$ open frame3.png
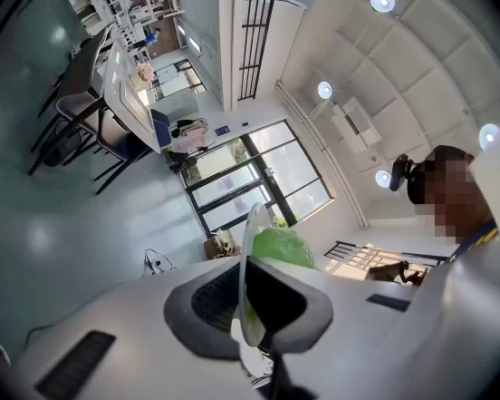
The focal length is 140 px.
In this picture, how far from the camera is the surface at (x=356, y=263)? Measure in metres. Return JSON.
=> {"result_m": 3.19}
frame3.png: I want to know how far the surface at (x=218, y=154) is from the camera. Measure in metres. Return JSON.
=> {"result_m": 4.30}
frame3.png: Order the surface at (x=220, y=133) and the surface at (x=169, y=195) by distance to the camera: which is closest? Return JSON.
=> {"result": "surface at (x=169, y=195)"}
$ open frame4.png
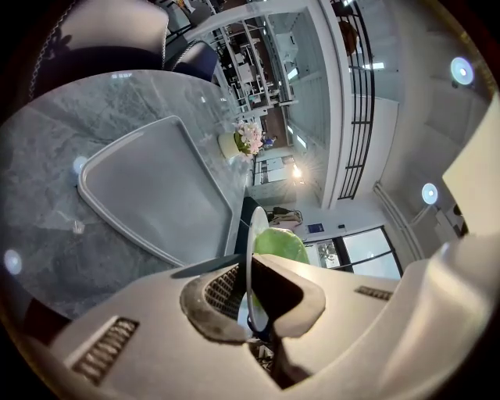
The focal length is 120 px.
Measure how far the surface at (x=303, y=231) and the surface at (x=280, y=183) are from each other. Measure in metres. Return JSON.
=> {"result_m": 2.15}
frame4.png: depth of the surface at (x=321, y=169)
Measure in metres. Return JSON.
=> {"result_m": 3.30}
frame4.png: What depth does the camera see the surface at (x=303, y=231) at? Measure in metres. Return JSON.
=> {"result_m": 3.28}
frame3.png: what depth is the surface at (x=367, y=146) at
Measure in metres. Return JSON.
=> {"result_m": 3.18}
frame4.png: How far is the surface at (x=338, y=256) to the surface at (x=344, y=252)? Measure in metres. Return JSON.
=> {"result_m": 0.22}
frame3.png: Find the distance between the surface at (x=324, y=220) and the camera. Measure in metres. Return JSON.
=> {"result_m": 4.28}
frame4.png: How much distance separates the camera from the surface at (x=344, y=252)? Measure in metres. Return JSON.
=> {"result_m": 2.71}
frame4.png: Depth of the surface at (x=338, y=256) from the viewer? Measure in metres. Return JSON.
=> {"result_m": 2.73}
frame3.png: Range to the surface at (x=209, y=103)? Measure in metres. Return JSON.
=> {"result_m": 4.20}
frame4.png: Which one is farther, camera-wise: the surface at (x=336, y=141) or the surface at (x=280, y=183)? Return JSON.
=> {"result": "surface at (x=280, y=183)"}
